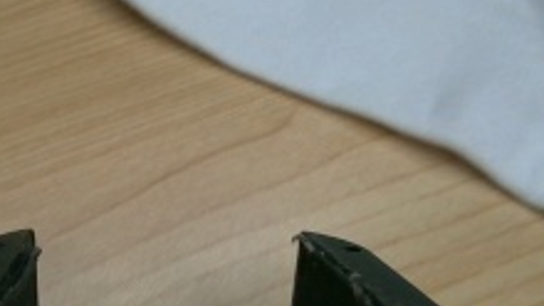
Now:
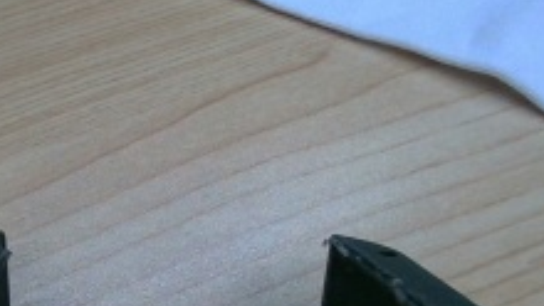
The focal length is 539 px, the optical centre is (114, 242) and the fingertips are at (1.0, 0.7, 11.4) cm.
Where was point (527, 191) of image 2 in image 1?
[482, 271]
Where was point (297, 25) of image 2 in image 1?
[261, 90]
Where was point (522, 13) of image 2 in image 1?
[480, 83]
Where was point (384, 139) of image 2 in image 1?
[344, 214]
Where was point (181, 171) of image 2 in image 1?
[143, 248]
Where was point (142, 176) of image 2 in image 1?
[102, 254]
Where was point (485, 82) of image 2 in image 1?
[442, 153]
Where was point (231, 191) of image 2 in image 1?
[193, 270]
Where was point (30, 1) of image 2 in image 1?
out of view
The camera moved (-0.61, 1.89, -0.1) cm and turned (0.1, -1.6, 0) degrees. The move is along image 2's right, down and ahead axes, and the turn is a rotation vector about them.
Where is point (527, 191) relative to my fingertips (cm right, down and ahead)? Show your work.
Match in image 1: (482, 271)
Lens distortion: small
Corrected for the turn = (482, 271) rotated by (-0.1, 1.6, 0) degrees = (505, 273)
Parallax in y = 273 - 191 = 82 px
Pixels from centre = 273 - 242 = 31 px
Depth = (focal length × move down - pixels from centre × move ahead) / parallax = (539 × 1.89 - 31 × (-0.1)) / 82 = (1018.71 - (-3.1)) / 82 = 1021.81 / 82 = 12.5 cm
Right of the camera = (x - centre x) × depth / focal length = (527 - 114) × 12.5 / 539 = 9.6 cm
Down from the camera = (y - centre y) × depth / focal length = (191 - 242) × 12.5 / 539 = -1.2 cm
From the fingertips = (right, down, depth) - fingertips = (9.6, -1.2, 12.5) - (1.0, 0.7, 11.4) = (8.6, -1.9, 1.1) cm
If I closed now, would that point be between the fingertips? no
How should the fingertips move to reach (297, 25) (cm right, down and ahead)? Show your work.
Match in image 1: (261, 90)
Lens distortion: small
Corrected for the turn = (261, 90) rotated by (-0.1, 1.6, 0) degrees = (277, 90)
Parallax in y = 90 - 25 = 65 px
Pixels from centre = 90 - 242 = -152 px
Depth = (focal length × move down - pixels from centre × move ahead) / parallax = (539 × 1.89 - (-152) × (-0.1)) / 65 = (1018.71 - 15.2) / 65 = 1003.51 / 65 = 15.4 cm
Right of the camera = (x - centre x) × depth / focal length = (297 - 114) × 15.4 / 539 = 5.2 cm
Down from the camera = (y - centre y) × depth / focal length = (25 - 242) × 15.4 / 539 = -6.2 cm
From the fingertips = (right, down, depth) - fingertips = (5.2, -6.2, 15.4) - (1.0, 0.7, 11.4) = (4.2, -6.9, 4.0) cm
If I closed now, would that point be between the fingertips? no
